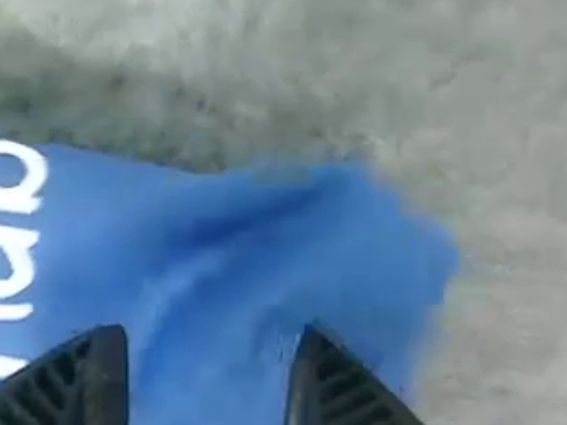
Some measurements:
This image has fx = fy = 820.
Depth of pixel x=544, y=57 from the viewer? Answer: about 17 cm
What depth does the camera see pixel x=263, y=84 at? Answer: about 16 cm
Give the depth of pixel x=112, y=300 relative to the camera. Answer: about 15 cm
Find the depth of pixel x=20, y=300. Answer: about 15 cm
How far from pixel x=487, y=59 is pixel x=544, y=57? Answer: about 1 cm
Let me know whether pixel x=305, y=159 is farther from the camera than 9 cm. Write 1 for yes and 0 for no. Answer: 1
